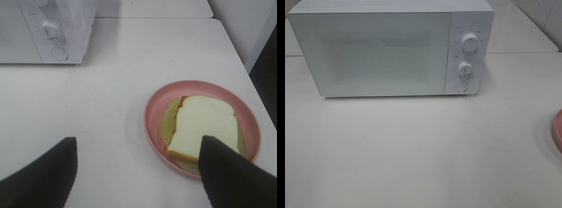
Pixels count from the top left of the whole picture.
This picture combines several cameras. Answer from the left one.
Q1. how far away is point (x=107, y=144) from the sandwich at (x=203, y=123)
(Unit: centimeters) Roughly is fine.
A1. around 17 centimeters

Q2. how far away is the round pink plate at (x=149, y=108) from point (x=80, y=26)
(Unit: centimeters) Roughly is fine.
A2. around 25 centimeters

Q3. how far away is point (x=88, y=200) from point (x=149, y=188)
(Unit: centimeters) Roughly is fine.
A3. around 9 centimeters

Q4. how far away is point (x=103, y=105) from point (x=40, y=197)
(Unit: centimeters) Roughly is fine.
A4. around 38 centimeters

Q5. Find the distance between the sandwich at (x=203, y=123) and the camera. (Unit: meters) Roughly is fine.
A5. around 0.37 meters

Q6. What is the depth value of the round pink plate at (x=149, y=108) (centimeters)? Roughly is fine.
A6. around 42 centimeters

